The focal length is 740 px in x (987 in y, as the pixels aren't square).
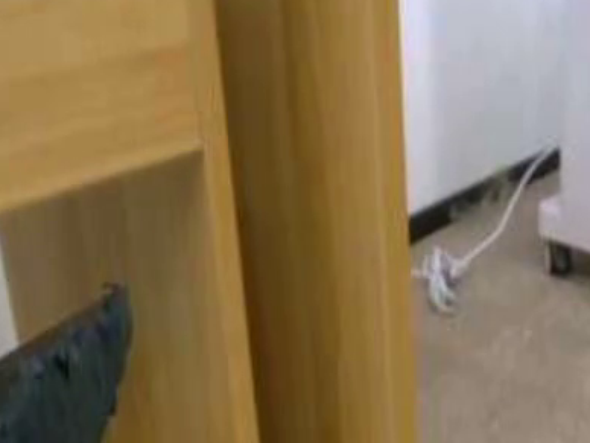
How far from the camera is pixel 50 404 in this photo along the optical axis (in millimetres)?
96

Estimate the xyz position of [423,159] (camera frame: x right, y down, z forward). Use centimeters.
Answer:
(26.4, -9.3, 148.2)

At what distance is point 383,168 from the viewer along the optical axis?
443 mm

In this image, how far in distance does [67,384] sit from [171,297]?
15.02 inches

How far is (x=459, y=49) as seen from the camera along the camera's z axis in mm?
1490

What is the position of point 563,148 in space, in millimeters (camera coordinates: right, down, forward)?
(452, -92, 1201)

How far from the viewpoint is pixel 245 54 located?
0.520 m

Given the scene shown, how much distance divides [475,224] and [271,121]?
1.070 m

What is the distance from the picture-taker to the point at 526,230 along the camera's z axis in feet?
4.721

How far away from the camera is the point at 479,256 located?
136.7cm

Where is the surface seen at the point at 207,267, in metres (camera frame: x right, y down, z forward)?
(-0.049, 0.021, 0.435)

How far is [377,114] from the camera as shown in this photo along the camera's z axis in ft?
1.426

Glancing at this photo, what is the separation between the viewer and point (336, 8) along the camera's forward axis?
0.441 m

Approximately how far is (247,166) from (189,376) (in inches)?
4.96

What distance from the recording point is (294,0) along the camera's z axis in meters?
0.469
